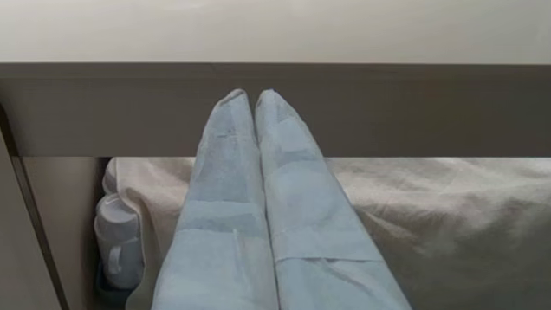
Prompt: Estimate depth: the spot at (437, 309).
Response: About 80.0 cm.

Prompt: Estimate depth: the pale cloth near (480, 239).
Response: About 76.3 cm.

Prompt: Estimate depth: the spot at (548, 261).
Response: About 77.8 cm.

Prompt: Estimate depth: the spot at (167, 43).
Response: About 42.4 cm.

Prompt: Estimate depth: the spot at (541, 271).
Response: About 78.3 cm.

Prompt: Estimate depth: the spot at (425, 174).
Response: About 78.4 cm.

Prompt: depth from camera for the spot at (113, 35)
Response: About 42.7 cm.

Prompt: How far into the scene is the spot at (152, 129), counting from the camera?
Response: About 45.3 cm.

